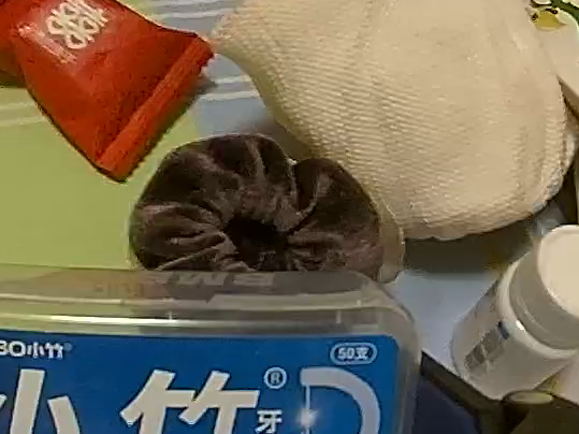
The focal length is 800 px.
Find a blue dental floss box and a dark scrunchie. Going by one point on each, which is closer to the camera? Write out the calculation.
Blue dental floss box: pixel (174, 432), depth ≈ 11.8 cm
Dark scrunchie: pixel (255, 217), depth ≈ 17.7 cm
Compare the depths: 11.8 < 17.7
Closer: blue dental floss box
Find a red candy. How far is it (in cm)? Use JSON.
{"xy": [77, 51], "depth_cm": 21.6}
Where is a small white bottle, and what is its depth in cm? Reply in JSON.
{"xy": [545, 308], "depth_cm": 15.8}
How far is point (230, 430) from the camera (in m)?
0.118
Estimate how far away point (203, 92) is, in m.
0.240
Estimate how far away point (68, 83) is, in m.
0.216
